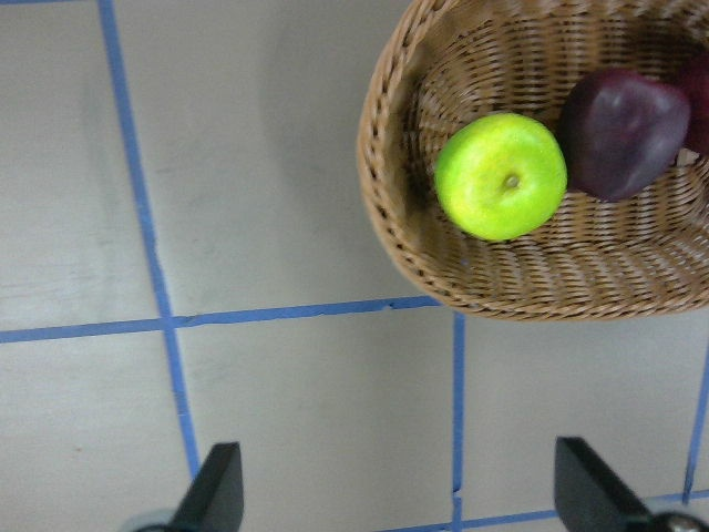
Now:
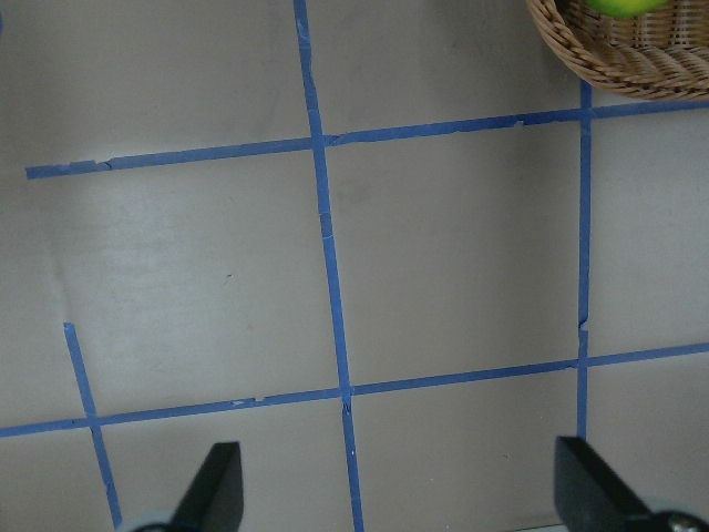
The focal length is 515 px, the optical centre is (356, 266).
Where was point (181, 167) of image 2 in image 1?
[14, 347]
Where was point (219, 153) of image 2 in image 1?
[57, 334]
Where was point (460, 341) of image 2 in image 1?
[329, 509]
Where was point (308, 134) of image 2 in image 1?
[156, 315]
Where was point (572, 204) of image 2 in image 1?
[445, 383]
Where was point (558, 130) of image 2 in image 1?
[430, 313]
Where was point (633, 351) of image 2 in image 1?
[507, 515]
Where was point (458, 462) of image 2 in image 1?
out of view
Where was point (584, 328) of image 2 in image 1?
[458, 495]
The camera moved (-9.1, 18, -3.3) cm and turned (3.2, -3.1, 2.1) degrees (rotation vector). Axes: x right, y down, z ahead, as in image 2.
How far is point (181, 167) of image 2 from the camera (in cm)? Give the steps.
Same point in image 1: (14, 347)
Lens distortion: small
Corrected for the turn = (14, 347) rotated by (-3.2, 3.1, -2.1) degrees = (53, 385)
Disparity in y = 385 - 167 = 218 px
Pixels from centre = 385 - 266 = 119 px
Depth = (focal length * move down - pixels from centre * move ahead) / disparity = (515 * 18 - 119 * (-3.3)) / 218 = (9270 - (-392.7)) / 218 = 9662.7 / 218 = 44.3 cm
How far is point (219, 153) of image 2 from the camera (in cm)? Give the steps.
Same point in image 1: (57, 334)
Lens distortion: small
Corrected for the turn = (57, 334) rotated by (-3.2, 3.1, -2.1) degrees = (94, 371)
Disparity in y = 371 - 153 = 218 px
Pixels from centre = 371 - 266 = 105 px
Depth = (focal length * move down - pixels from centre * move ahead) / disparity = (515 * 18 - 105 * (-3.3)) / 218 = (9270 - (-346.5)) / 218 = 9616.5 / 218 = 44.1 cm
